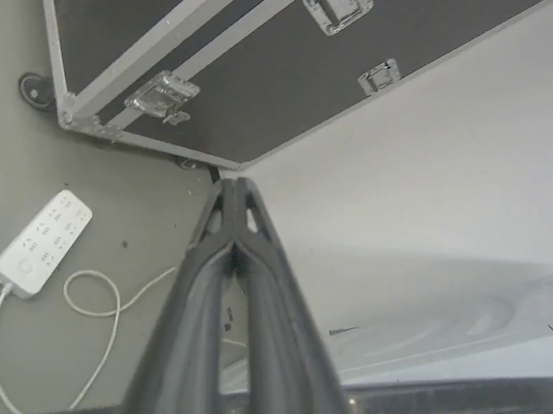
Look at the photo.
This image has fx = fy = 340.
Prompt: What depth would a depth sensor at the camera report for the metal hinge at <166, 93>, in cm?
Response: I'd say 77.3 centimeters.

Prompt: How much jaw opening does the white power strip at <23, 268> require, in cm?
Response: That'd be about 10.0 centimeters.

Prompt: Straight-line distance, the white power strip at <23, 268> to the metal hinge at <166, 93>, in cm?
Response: Looks like 45.8 centimeters.

